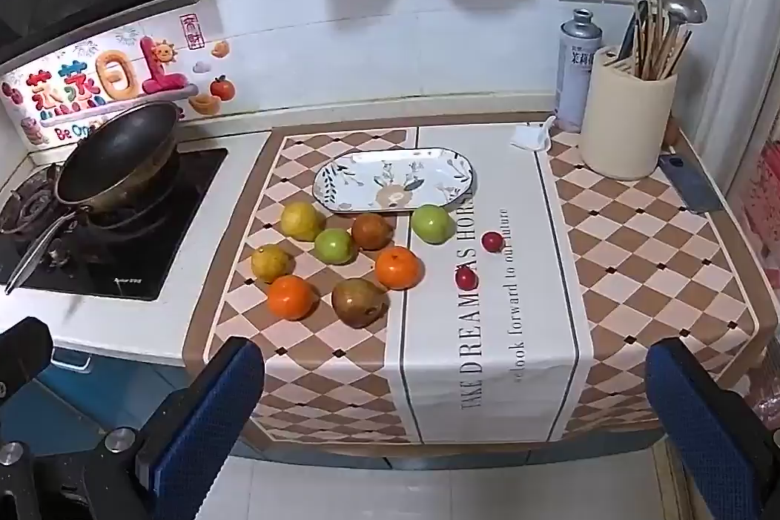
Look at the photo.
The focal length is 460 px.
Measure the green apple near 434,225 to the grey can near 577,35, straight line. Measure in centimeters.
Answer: The straight-line distance between the green apple near 434,225 and the grey can near 577,35 is 42.0 centimeters.
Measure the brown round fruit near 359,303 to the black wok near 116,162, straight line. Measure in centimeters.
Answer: The straight-line distance between the brown round fruit near 359,303 and the black wok near 116,162 is 66.6 centimeters.
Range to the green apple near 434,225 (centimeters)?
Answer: The camera sees the green apple near 434,225 at a depth of 67.1 centimeters.
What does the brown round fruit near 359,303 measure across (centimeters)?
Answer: A gripper closing on the brown round fruit near 359,303 needs an opening of about 6.9 centimeters.
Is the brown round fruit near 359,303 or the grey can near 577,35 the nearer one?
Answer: Of the brown round fruit near 359,303 and the grey can near 577,35, the camera is closer to the brown round fruit.
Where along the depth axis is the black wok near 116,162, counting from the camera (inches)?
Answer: Relative to the camera, the black wok near 116,162 sits at a depth of 30.4 inches.
